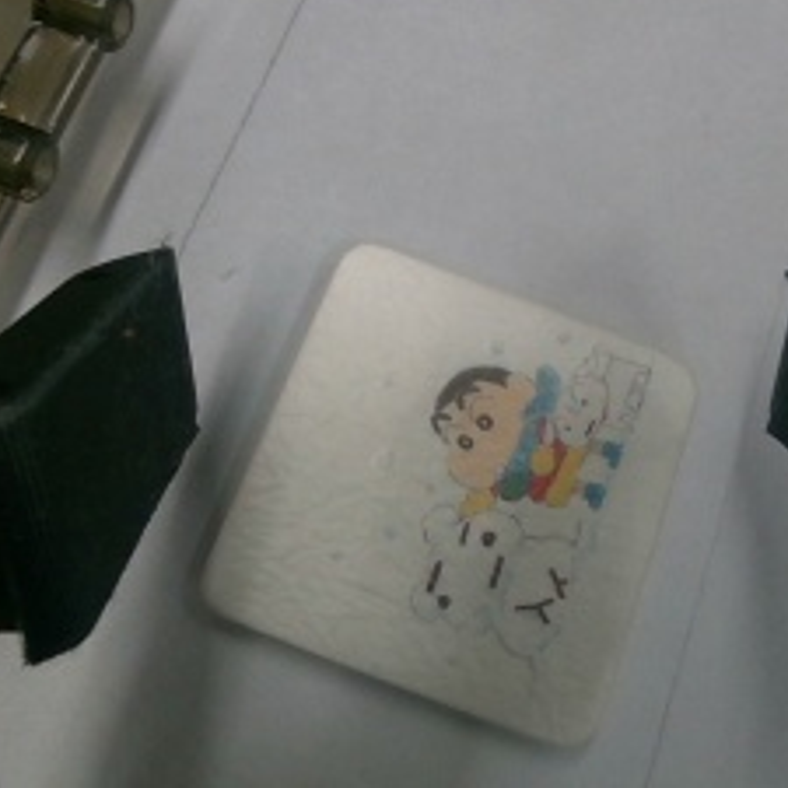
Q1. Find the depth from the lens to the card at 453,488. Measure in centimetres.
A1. 11.0 cm

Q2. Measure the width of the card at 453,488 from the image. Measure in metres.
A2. 0.058 m

